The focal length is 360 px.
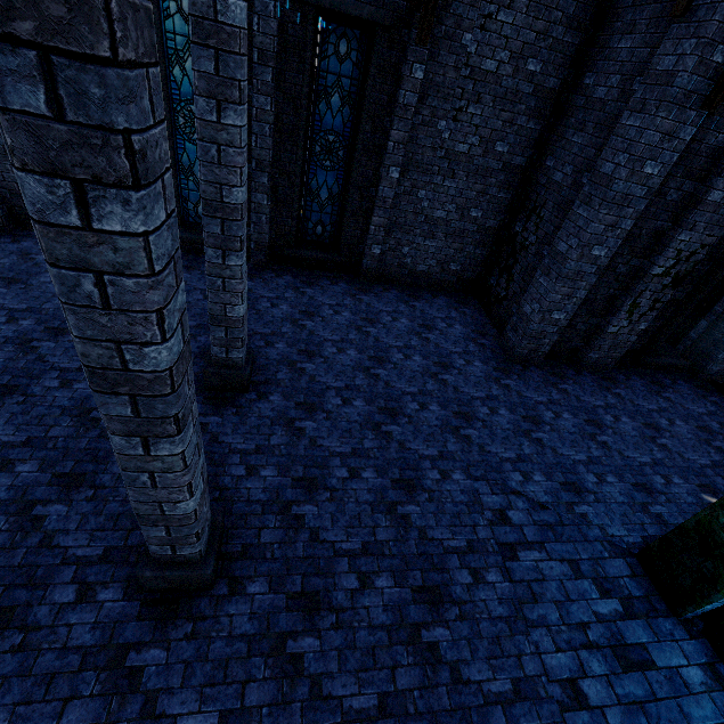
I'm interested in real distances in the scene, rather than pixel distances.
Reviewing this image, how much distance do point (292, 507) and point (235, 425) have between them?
167cm

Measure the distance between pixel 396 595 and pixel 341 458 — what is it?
2.00 m

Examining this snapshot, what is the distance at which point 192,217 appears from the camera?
30.8 feet

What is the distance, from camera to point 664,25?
19.7 feet

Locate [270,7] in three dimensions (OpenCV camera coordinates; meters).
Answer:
(-1.68, -6.54, 6.72)

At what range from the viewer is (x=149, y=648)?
359 cm

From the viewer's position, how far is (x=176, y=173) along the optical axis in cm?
871

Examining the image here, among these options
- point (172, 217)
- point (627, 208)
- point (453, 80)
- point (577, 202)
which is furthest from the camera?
point (453, 80)

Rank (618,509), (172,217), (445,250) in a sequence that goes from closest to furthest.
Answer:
(172,217) < (618,509) < (445,250)

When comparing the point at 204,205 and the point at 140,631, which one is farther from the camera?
the point at 204,205

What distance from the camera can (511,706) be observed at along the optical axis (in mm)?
3813

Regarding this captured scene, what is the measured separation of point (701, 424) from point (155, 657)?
1113 cm

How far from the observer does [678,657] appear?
14.9ft

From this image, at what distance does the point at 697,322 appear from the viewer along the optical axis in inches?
367

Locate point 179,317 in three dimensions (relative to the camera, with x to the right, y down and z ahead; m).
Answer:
(-1.09, -0.27, 2.19)

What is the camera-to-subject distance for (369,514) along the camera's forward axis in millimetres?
5113

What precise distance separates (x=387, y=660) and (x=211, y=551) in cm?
220

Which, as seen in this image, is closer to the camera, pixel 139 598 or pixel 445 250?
pixel 139 598

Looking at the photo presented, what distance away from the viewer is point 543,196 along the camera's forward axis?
8.60 m

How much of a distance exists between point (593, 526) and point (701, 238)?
6.03 meters

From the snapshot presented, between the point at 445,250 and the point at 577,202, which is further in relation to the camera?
the point at 445,250

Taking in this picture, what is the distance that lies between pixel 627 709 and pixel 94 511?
649 centimetres

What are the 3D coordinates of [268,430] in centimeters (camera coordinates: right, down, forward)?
(-150, 110, 586)
